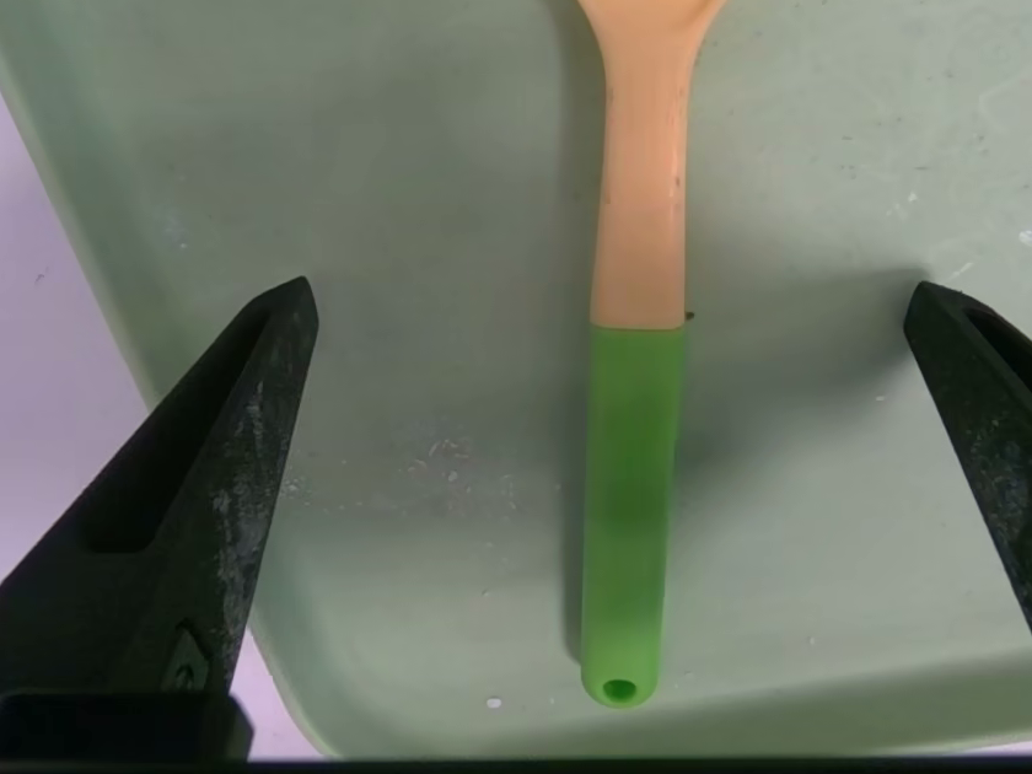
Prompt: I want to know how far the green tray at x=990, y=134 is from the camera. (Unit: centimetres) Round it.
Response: Roughly 12cm.

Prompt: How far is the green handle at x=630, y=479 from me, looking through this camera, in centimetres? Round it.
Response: Roughly 13cm.

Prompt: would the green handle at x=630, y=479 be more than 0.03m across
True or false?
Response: False.

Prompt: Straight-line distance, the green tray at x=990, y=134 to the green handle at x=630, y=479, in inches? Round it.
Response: Roughly 3in.

